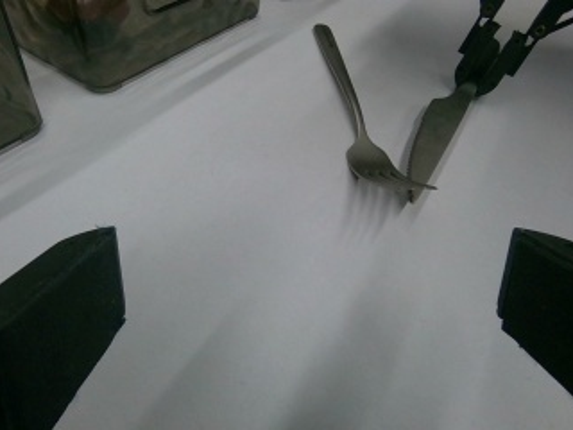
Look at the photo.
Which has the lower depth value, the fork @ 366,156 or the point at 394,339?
The point at 394,339

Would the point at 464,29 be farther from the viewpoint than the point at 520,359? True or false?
True

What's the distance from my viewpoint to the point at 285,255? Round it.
6 inches

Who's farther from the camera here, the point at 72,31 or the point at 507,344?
The point at 72,31

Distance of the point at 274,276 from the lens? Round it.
6 inches

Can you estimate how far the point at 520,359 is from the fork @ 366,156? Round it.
4 inches

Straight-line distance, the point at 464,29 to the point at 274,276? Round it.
12 inches

